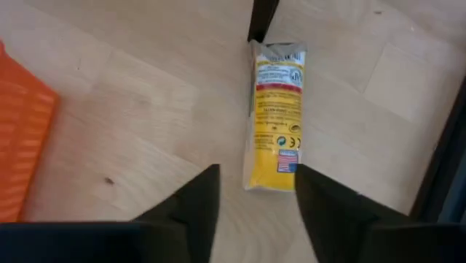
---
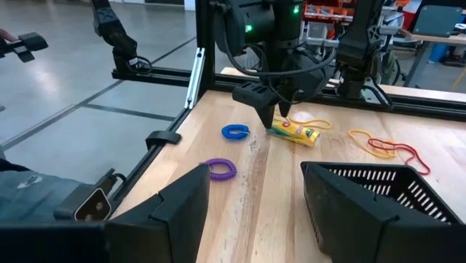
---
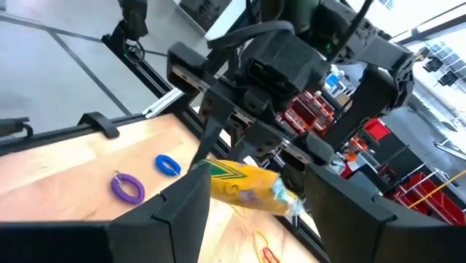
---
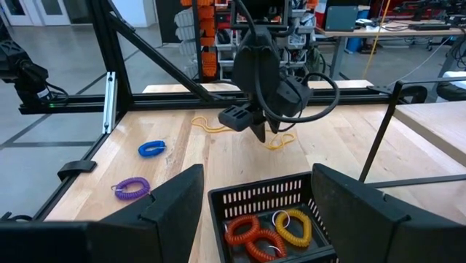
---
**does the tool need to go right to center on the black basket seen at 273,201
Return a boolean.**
True

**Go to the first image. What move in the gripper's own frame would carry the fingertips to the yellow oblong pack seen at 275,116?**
It's 1.4 cm right, 1.5 cm up and 4.2 cm forward.

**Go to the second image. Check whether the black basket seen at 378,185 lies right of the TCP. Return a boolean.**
True

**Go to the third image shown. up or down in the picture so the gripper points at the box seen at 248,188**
That's a move down.

